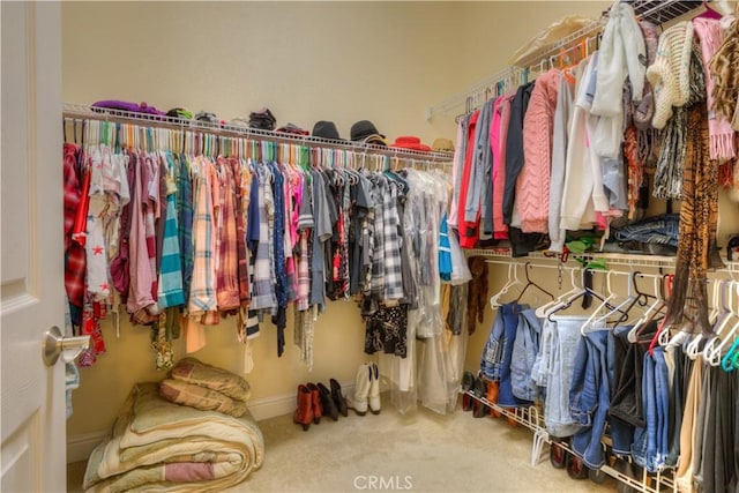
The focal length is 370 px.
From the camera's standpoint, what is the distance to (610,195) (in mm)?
1474

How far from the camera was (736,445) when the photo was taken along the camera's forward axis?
1161 mm

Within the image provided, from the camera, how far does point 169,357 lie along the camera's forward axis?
172cm

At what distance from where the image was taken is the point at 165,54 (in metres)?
2.04

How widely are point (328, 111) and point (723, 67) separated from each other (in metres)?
1.97

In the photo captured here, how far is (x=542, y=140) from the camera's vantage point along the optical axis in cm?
165

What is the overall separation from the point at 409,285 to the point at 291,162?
3.07 feet

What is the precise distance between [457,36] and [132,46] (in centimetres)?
227

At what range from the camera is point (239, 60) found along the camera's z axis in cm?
223

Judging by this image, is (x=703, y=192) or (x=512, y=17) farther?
(x=512, y=17)

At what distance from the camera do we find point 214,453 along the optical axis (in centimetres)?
168

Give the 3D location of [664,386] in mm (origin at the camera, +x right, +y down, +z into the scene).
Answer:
(1082, 512, 1350)

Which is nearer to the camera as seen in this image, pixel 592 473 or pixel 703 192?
pixel 703 192

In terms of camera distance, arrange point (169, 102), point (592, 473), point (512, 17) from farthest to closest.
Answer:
point (512, 17)
point (169, 102)
point (592, 473)

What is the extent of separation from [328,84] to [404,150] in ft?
2.35

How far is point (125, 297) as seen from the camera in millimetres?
1529

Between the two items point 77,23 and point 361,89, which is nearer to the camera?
point 77,23

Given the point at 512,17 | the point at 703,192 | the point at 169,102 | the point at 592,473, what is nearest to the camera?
the point at 703,192

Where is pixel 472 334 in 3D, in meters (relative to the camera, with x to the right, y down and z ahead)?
(0.76, 0.64, 2.70)

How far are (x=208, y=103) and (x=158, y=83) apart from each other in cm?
26

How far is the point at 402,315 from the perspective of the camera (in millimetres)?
2145

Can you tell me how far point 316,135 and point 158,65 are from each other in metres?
0.93

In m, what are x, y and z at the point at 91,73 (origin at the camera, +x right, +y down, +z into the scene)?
(-1.41, -0.88, 1.87)
